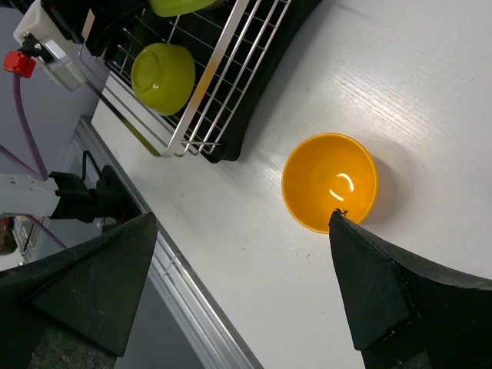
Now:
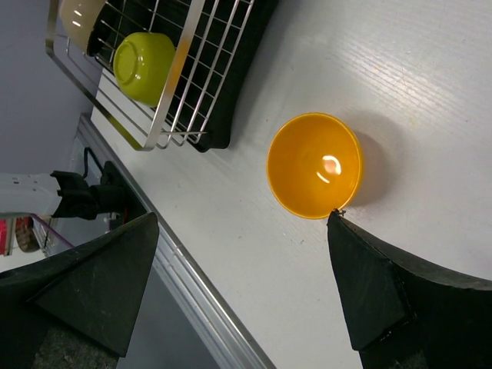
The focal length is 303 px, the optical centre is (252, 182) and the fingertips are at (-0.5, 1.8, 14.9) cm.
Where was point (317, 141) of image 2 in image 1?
[332, 160]
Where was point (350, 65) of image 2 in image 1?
[365, 92]
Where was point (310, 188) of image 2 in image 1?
[321, 204]
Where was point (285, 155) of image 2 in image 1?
[300, 171]
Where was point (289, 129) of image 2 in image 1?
[307, 146]
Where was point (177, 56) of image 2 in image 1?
[205, 75]
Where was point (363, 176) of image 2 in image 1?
[376, 196]
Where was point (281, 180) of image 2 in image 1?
[295, 193]
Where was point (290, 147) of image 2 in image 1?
[306, 164]
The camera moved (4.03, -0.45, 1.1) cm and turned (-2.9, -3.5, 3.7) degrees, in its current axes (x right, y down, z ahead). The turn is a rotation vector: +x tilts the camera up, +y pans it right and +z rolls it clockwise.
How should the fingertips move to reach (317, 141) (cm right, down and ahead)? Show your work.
In image 1: (332, 160)
Lens distortion: small
With the camera's turn undone = (332, 160) rotated by (2.9, 3.5, -3.7) degrees = (350, 138)
Disparity in x = 350 - 317 = 33 px
Pixels from centre = 350 - 252 = 98 px
Depth = (focal length * move right - pixels from centre * move ahead) / disparity = (303 * 4.03 - 98 * 1.1) / 33 = (1221.09 - 107.8) / 33 = 1113.29 / 33 = 33.7 cm
Right of the camera = (x - centre x) * depth / focal length = (317 - 252) * 33.7 / 303 = 7.2 cm
Down from the camera = (y - centre y) * depth / focal length = (141 - 182) * 33.7 / 303 = -4.6 cm
From the fingertips = (right, down, depth) - fingertips = (7.2, -4.6, 33.7) - (-0.5, 1.8, 14.9) = (7.7, -6.4, 18.8) cm
Is that point where the fingertips would close? no
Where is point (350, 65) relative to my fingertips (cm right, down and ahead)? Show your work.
In image 1: (365, 92)
Lens distortion: small
With the camera's turn undone = (365, 92) rotated by (2.9, 3.5, -3.7) degrees = (382, 64)
Disparity in x = 382 - 350 = 32 px
Pixels from centre = 382 - 252 = 130 px
Depth = (focal length * move right - pixels from centre * move ahead) / disparity = (303 * 4.03 - 130 * 1.1) / 32 = (1221.09 - 143) / 32 = 1078.09 / 32 = 33.7 cm
Right of the camera ~ 11.0 cm
Down from the camera ~ -13.2 cm
From the fingertips = (right, down, depth) - fingertips = (11.0, -13.2, 33.7) - (-0.5, 1.8, 14.9) = (11.5, -15.0, 18.8) cm
Is that point where the fingertips would close? no
